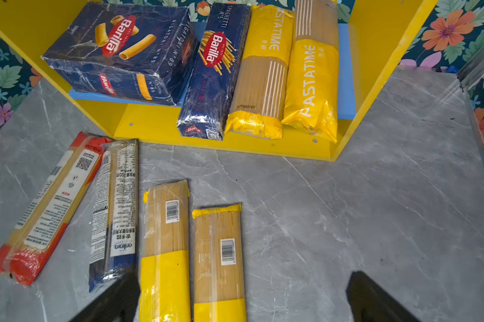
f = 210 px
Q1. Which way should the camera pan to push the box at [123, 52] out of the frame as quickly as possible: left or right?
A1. Right

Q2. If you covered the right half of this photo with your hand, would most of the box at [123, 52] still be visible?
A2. Yes

